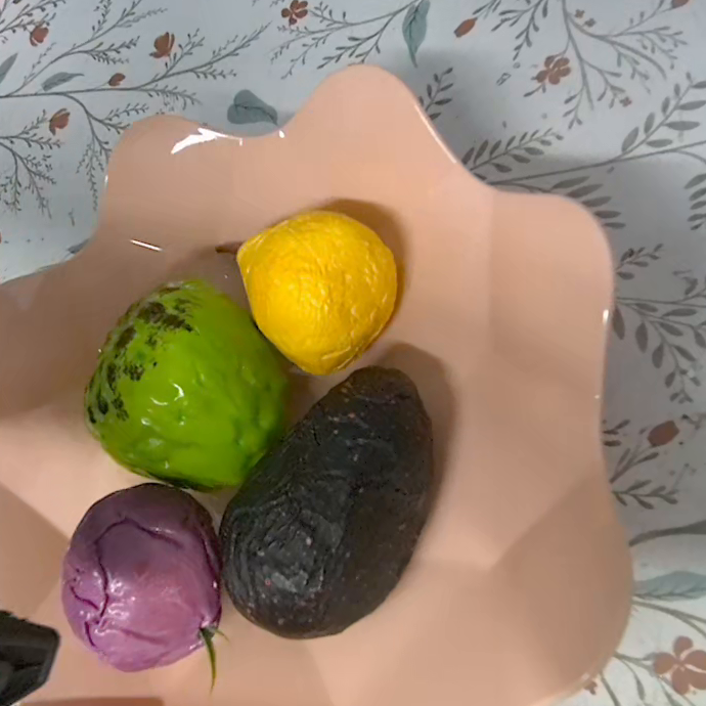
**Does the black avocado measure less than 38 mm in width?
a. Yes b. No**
b

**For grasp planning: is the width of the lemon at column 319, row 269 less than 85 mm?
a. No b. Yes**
b

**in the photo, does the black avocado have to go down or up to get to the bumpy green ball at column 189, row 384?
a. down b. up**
b

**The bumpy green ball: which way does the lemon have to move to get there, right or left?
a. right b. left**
b

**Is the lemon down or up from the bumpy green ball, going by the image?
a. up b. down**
a

